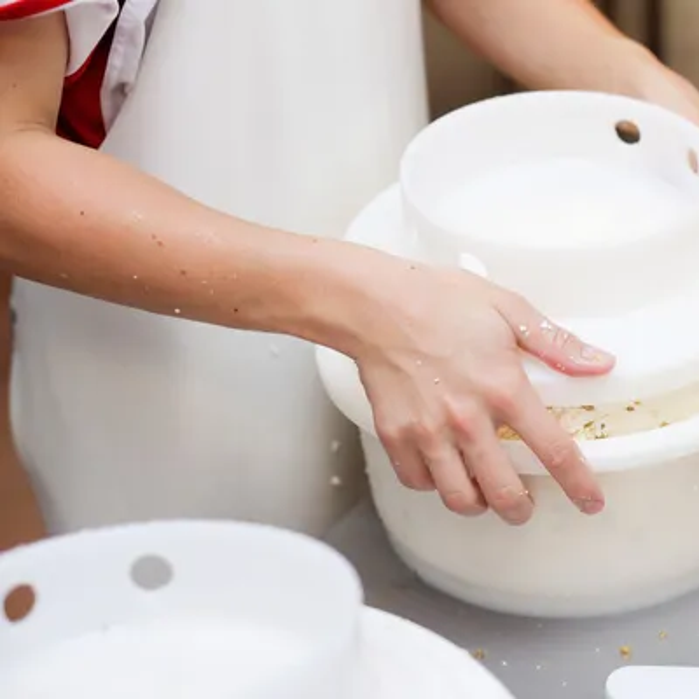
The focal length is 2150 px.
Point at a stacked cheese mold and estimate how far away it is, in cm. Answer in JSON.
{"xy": [628, 297], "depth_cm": 100.4}
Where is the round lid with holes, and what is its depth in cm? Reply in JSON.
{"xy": [589, 233], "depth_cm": 104.8}
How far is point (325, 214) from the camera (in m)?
1.113
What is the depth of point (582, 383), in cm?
97.3
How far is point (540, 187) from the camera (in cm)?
108.3
